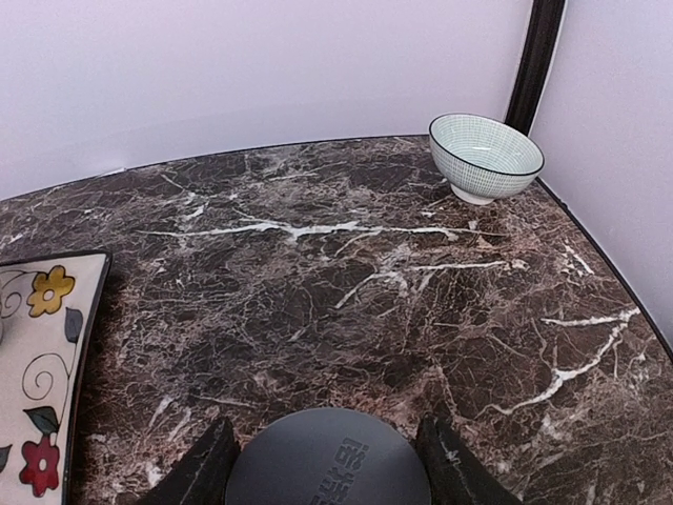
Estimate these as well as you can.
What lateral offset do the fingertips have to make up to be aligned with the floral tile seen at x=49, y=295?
223 mm to the left
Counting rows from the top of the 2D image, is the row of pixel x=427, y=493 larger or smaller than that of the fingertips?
larger
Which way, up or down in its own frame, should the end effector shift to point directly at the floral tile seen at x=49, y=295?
down
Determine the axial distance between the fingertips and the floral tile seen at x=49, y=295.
around 129 mm
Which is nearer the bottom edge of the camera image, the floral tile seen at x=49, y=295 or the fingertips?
the fingertips
